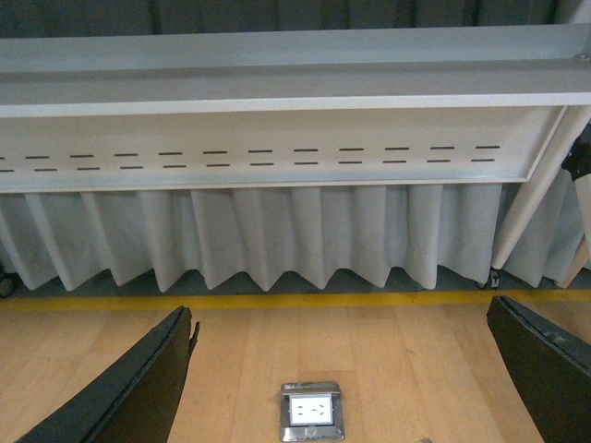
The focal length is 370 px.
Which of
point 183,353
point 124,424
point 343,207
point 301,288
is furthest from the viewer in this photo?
point 301,288

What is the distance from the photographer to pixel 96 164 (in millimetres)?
752

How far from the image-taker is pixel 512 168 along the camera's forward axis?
2.400 ft

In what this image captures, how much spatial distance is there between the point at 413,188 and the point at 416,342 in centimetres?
34.1

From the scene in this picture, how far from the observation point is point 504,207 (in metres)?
0.86

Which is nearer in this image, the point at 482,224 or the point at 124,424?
the point at 124,424

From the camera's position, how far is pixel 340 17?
72.7cm

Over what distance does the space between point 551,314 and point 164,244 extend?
92.8cm

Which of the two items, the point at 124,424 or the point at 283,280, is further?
the point at 283,280

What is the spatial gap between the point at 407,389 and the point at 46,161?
33.56 inches

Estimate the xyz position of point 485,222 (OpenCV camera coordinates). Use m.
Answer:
(0.433, -0.007, 0.836)

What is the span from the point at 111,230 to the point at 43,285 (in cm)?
35.7

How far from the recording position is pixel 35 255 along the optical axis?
0.91m

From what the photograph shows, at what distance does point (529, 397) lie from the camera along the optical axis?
85mm

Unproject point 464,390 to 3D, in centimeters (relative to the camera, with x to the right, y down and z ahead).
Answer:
(32.6, 31.8, 70.3)

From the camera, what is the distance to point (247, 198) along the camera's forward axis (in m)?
0.81

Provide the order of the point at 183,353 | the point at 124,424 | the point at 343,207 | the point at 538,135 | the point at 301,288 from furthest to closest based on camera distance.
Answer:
the point at 301,288 → the point at 343,207 → the point at 538,135 → the point at 183,353 → the point at 124,424

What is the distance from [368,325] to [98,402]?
84.7cm

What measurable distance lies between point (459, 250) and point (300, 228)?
1.277 feet

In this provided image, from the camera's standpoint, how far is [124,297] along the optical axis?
0.97 metres

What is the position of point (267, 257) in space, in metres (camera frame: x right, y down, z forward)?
(-0.068, 0.076, 0.879)

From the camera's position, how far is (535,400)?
8.3cm

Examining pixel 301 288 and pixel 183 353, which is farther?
pixel 301 288
